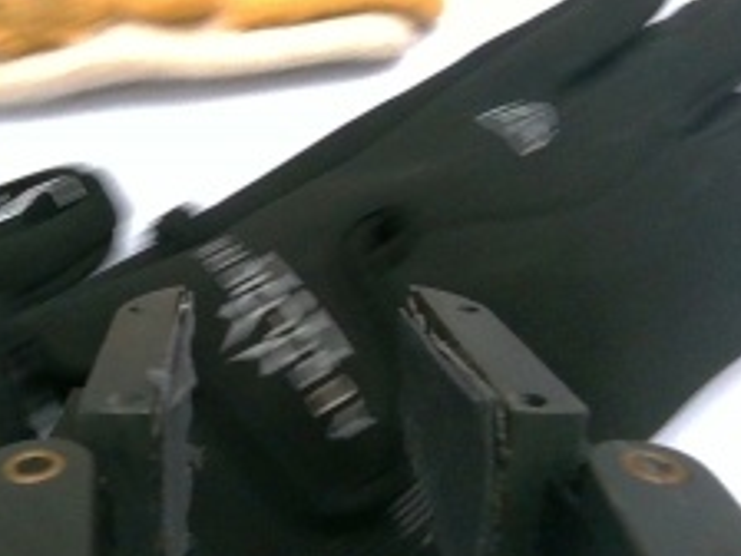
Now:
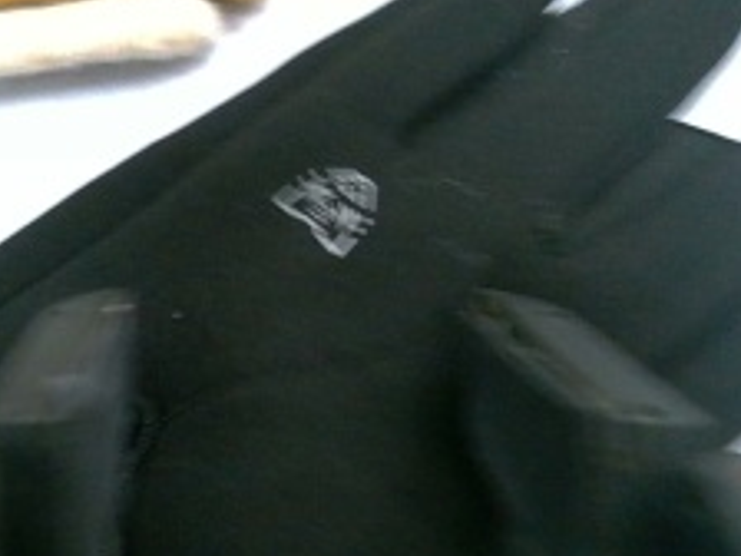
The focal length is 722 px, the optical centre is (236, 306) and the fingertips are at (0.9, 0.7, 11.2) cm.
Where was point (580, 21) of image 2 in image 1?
[676, 22]
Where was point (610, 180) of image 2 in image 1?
[709, 110]
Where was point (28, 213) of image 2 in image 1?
[306, 141]
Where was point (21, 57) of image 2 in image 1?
[280, 58]
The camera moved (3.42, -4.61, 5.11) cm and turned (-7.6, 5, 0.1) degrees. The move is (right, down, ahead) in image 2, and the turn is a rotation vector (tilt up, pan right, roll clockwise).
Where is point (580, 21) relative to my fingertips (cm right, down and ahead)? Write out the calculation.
Match in image 1: (676, 22)
Lens distortion: small
Corrected for the turn = (676, 22) rotated by (7.6, -5, -0.1) degrees = (617, -79)
Shift in y = -79 - 21 = -100 px
Pixels from centre = -79 - 306 = -385 px
Depth = (focal length * move down - pixels from centre * move ahead) / shift = (722 * (-4.61) - (-385) * 5.11) / (-100) = (-3328.42 - (-1967.35)) / (-100) = -1361.07 / (-100) = 13.6 cm
Right of the camera = (x - centre x) * depth / focal length = (580 - 236) * 13.6 / 722 = 6.5 cm
Down from the camera = (y - centre y) * depth / focal length = (21 - 306) * 13.6 / 722 = -5.4 cm
Offset = (right, down, depth) - fingertips = (6.5, -5.4, 13.6) - (0.9, 0.7, 11.2) = (5.6, -6.1, 2.4) cm
Between the fingers? no
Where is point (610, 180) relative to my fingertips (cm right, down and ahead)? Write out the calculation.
Match in image 1: (709, 110)
Lens distortion: small
Corrected for the turn = (709, 110) rotated by (7.6, -5, -0.1) degrees = (642, 15)
Shift in y = 15 - 180 = -165 px
Pixels from centre = 15 - 306 = -291 px
Depth = (focal length * move down - pixels from centre * move ahead) / shift = (722 * (-4.61) - (-291) * 5.11) / (-165) = (-3328.42 - (-1487.01)) / (-165) = -1841.41 / (-165) = 11.2 cm
Right of the camera = (x - centre x) * depth / focal length = (610 - 236) * 11.2 / 722 = 5.8 cm
Down from the camera = (y - centre y) * depth / focal length = (180 - 306) * 11.2 / 722 = -2.0 cm
Offset = (right, down, depth) - fingertips = (5.8, -2.0, 11.2) - (0.9, 0.7, 11.2) = (4.9, -2.7, 0.0) cm
Between the fingers? no
